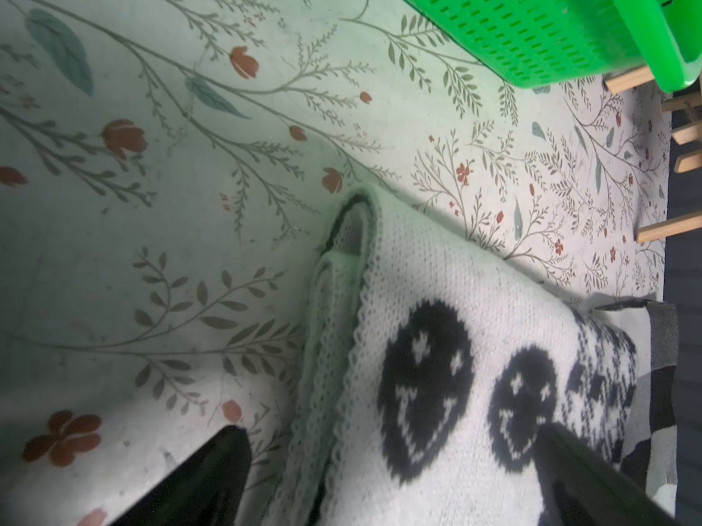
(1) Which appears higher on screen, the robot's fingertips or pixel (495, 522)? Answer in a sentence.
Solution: The robot's fingertips are higher in the camera image.
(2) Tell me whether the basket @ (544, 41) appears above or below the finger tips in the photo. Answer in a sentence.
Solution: In the photo, the basket @ (544, 41) is above the finger tips.
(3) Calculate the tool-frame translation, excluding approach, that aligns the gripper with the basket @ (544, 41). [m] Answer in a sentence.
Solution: To center the basket @ (544, 41) on the tool axis, the gripper moves 0.086 m to the right and 0.117 m up.
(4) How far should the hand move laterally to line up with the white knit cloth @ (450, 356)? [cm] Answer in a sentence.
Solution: Relative to the jaws, the side-to-side position of the white knit cloth @ (450, 356) is 2.5 cm to the right.
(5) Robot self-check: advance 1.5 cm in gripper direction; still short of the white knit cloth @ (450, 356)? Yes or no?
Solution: yes
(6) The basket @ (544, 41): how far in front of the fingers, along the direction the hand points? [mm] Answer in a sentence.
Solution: Counting only the direction the gripper points, the basket @ (544, 41) is ahead of the jaw tips by 141 mm.
